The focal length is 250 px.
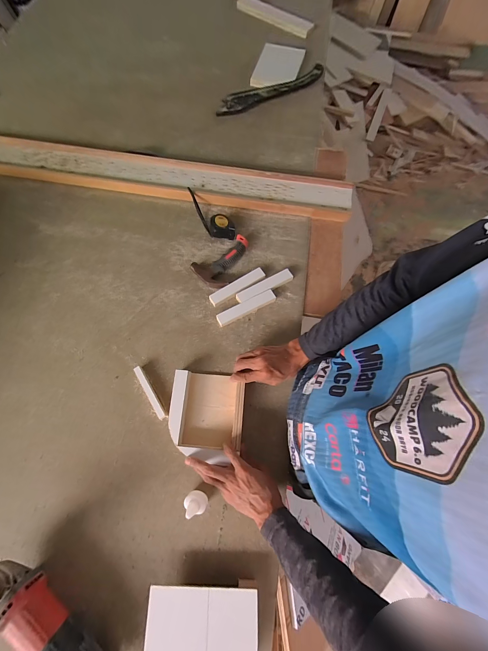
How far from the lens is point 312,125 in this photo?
93.7cm

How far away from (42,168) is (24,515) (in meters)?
0.87

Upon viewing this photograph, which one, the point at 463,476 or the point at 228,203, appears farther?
the point at 228,203

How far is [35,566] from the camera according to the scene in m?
0.39

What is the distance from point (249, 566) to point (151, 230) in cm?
79.0

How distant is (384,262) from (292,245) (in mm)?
1101

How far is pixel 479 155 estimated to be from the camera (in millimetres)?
1779

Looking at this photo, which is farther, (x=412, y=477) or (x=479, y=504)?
(x=412, y=477)

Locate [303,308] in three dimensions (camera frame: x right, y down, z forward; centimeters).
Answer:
(14.3, -3.8, 62.9)

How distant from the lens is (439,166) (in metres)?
1.79

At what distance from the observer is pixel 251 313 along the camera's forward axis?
2.017ft

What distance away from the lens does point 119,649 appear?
1.190 ft

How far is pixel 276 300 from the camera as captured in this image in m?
0.63

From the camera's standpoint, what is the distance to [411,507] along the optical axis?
23.8 cm

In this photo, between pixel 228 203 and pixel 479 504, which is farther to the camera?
pixel 228 203

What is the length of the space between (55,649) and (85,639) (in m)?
0.04

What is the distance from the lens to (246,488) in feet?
1.36

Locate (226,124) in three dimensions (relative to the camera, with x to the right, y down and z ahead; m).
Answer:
(-0.060, -0.629, 0.855)

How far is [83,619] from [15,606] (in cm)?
10.4

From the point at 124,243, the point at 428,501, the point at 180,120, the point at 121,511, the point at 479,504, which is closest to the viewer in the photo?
the point at 479,504

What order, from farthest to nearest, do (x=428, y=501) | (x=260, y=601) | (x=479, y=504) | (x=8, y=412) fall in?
1. (x=8, y=412)
2. (x=260, y=601)
3. (x=428, y=501)
4. (x=479, y=504)

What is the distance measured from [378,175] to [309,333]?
1.82 metres

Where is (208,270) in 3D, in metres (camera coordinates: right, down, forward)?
(-0.090, -0.133, 0.634)
